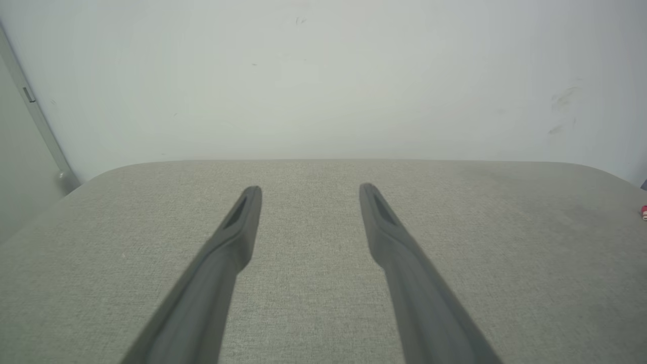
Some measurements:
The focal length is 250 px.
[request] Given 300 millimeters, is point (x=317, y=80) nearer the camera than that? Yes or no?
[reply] No.
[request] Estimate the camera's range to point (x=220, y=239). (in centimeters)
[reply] Approximately 7 centimeters.
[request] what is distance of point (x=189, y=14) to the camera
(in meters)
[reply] Approximately 0.52 meters.
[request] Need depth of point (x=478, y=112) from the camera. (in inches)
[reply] Approximately 26 inches.
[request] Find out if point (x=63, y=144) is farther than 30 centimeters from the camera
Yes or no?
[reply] Yes.
